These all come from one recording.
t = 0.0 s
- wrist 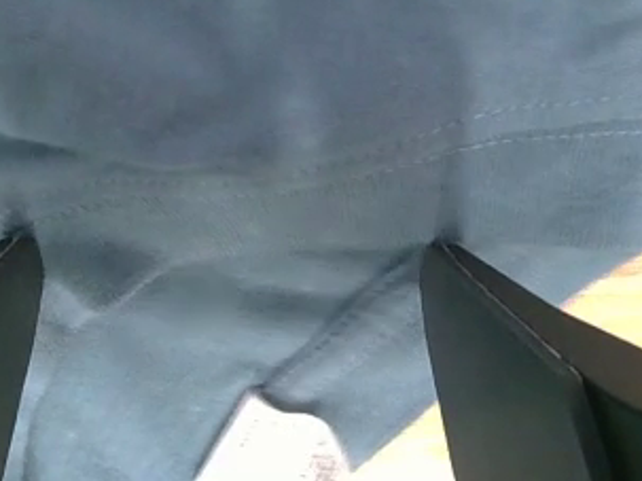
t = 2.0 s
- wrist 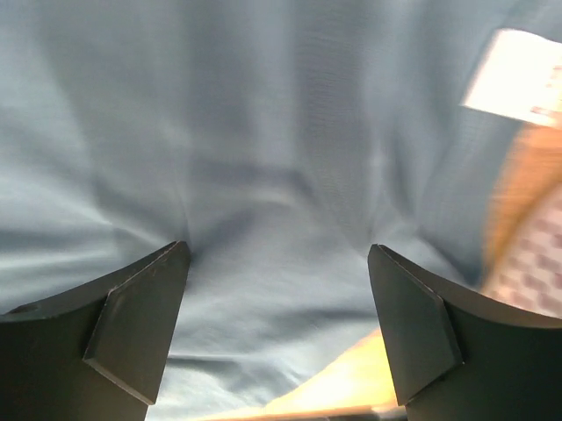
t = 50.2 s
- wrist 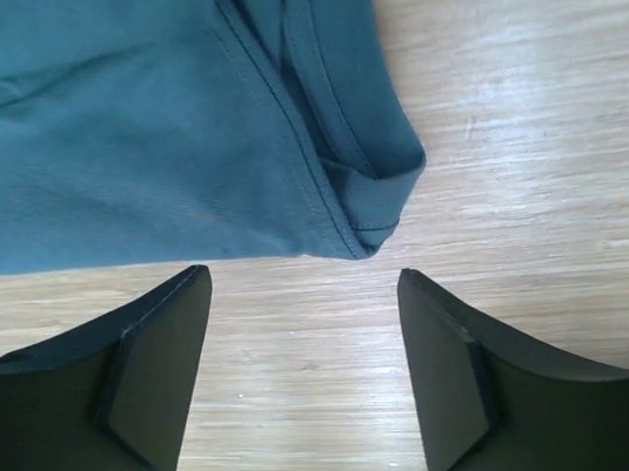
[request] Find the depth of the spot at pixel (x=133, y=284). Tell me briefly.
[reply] The spot at pixel (x=133, y=284) sits about 23.4 centimeters away.
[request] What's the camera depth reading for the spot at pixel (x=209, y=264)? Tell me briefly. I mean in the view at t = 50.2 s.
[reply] I'd say 22.2 centimeters.
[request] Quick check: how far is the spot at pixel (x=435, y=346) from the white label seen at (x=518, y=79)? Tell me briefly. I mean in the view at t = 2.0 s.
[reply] The distance is about 10.8 centimeters.
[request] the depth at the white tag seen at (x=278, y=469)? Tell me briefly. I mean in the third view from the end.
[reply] 18.4 centimeters or so.
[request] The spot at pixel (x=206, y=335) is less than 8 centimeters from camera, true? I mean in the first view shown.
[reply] No.
